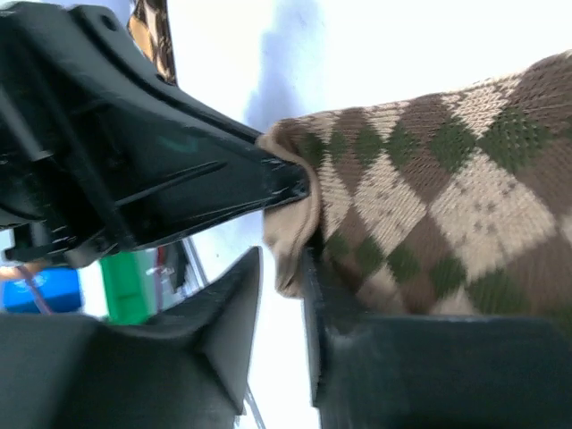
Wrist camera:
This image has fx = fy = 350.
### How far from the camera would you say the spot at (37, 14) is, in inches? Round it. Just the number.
5

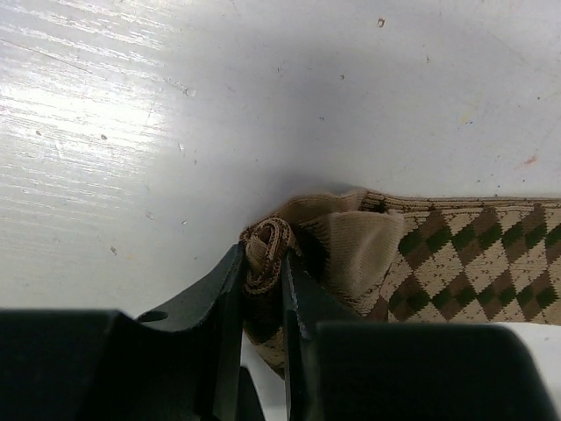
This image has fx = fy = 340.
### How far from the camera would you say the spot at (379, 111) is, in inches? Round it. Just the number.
6

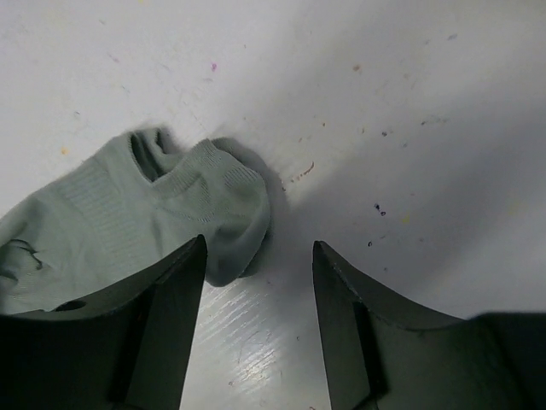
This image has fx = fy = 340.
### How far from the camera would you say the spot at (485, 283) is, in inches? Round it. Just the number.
6

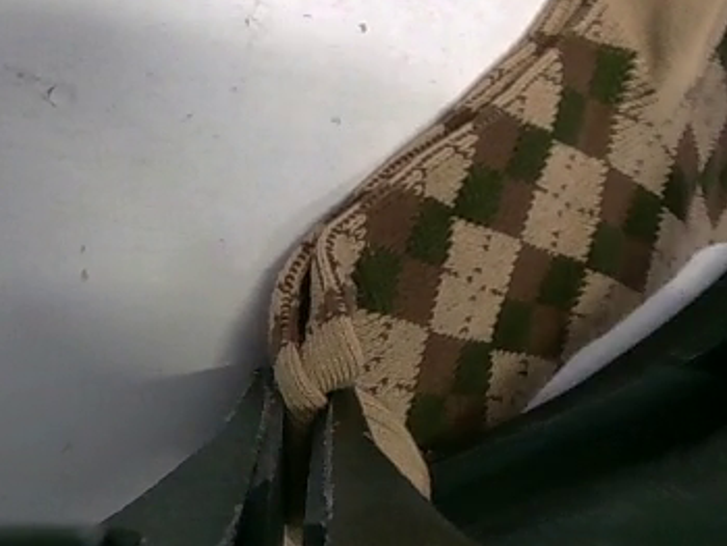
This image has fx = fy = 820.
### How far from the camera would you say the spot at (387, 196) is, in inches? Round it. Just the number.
6

